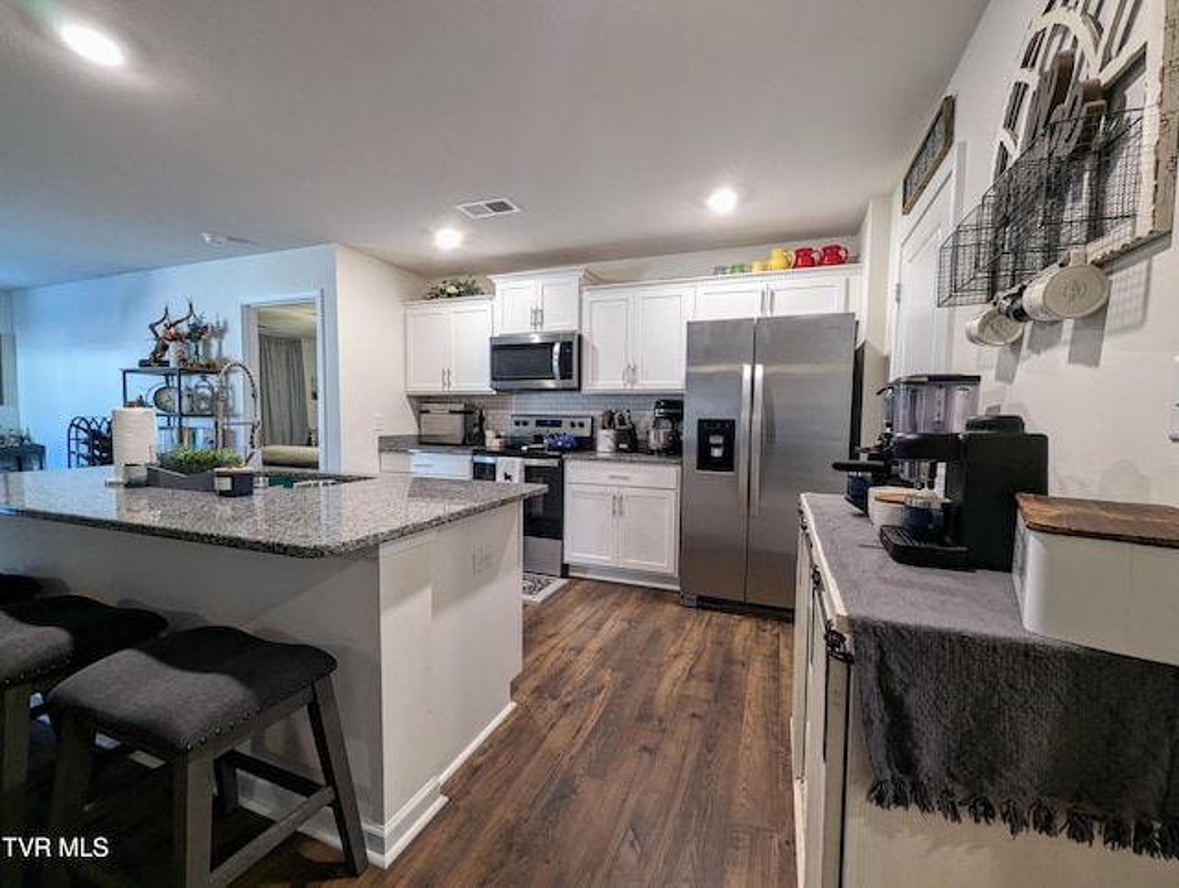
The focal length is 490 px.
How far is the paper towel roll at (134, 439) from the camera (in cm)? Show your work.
Edges: (121, 407), (121, 479)
Physical size ≈ 28.1 cm
Size in pixels = 479 - 407 = 72 px
Depth = focal length × physical size / size in pixels = 490 × 28.1 / 72 = 191.2 cm
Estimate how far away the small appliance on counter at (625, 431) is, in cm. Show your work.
Edges: (624, 409), (627, 453)
Physical size ≈ 33.8 cm
Size in pixels = √((627 - 624)² + (453 - 409)²) = 44 px
Depth = focal length × physical size / size in pixels = 490 × 33.8 / 44 = 376.4 cm
